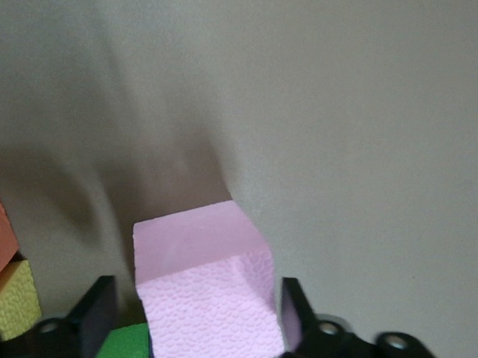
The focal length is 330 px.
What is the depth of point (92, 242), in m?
0.183
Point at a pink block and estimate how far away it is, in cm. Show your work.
Location: (204, 261)
Edge pixels: (144, 307), (273, 276)
Size in the image = sqrt((273 - 144)^2 + (307 - 276)^2) = 133 px
Real size ≈ 5.4 cm
Depth = focal length * real size / size in the image = 330 * 5.4 / 133 = 13.4 cm
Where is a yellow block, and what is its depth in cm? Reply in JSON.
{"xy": [8, 308], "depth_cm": 15.0}
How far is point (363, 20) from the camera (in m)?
0.184
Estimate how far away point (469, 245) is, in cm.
24.7
